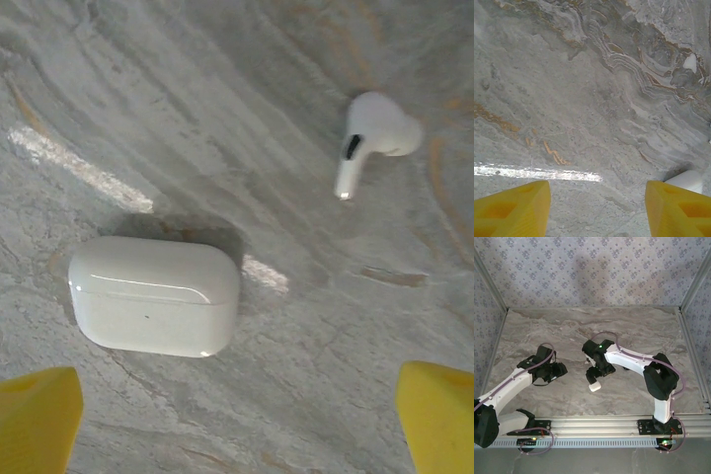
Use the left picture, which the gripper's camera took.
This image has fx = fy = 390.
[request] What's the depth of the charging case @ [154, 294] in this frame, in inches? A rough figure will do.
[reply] approximately 5 inches
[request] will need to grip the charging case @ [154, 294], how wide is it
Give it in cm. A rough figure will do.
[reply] approximately 6 centimetres
